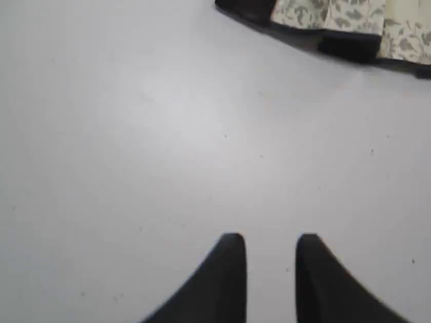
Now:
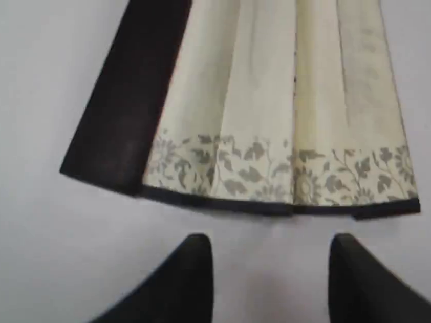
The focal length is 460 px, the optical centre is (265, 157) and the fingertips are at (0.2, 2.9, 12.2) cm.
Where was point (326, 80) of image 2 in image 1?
out of view
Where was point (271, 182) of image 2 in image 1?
[369, 21]
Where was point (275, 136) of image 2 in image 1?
out of view
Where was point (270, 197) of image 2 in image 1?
[368, 30]
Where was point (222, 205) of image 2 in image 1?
[328, 39]
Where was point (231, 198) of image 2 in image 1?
[338, 30]
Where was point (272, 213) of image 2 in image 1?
[358, 56]
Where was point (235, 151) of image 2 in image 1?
out of view
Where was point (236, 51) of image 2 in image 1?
out of view
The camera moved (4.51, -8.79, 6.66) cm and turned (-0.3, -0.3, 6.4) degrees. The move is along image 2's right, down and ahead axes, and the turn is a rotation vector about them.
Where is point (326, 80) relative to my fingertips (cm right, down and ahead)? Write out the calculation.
Same point in image 1: out of view, so can't triangulate
Depth by eye ≈ 21.2 cm
Right of the camera = (x - centre x) * depth / focal length = (326 - 265) * 21.2 / 460 = 2.8 cm
Down from the camera = (y - centre y) * depth / focal length = (80 - 157) * 21.2 / 460 = -3.5 cm
From the fingertips = (right, down, depth) - fingertips = (2.8, -3.5, 21.2) - (0.2, 2.9, 12.2) = (2.6, -6.4, 9.0) cm
Between the fingers? no
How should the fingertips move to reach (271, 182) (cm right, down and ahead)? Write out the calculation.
Same point in image 1: (369, 21)
Lens distortion: small
Corrected for the turn = (369, 21) rotated by (0.3, 0.3, -6.4) degrees = (356, 7)
Shift in y = 7 - 182 = -175 px
Pixels from centre = 7 - 157 = -150 px
Depth = (focal length * move down - pixels from centre * move ahead) / shift = (460 * (-8.79) - (-150) * 6.66) / (-175) = (-4043.4 - (-999)) / (-175) = -3044.4 / (-175) = 17.4 cm
Right of the camera = (x - centre x) * depth / focal length = (271 - 265) * 17.4 / 460 = 0.2 cm
Down from the camera = (y - centre y) * depth / focal length = (182 - 157) * 17.4 / 460 = 0.9 cm
From the fingertips = (right, down, depth) - fingertips = (0.2, 0.9, 17.4) - (0.2, 2.9, 12.2) = (0.0, -2.0, 5.2) cm
Between the fingers? no
